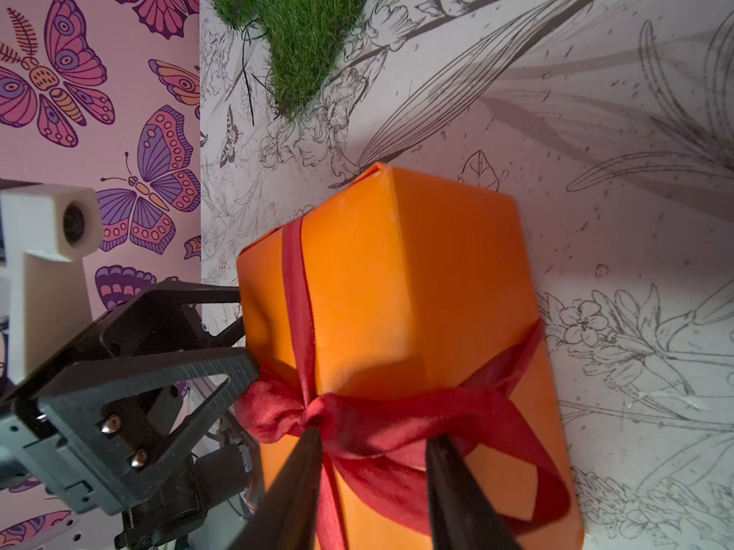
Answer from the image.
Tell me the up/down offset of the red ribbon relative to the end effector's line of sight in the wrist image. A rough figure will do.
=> To line the gripper up with the red ribbon in its own frame, it must move 2mm up.
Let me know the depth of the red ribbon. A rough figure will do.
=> The distance between the lens and the red ribbon is 97mm.
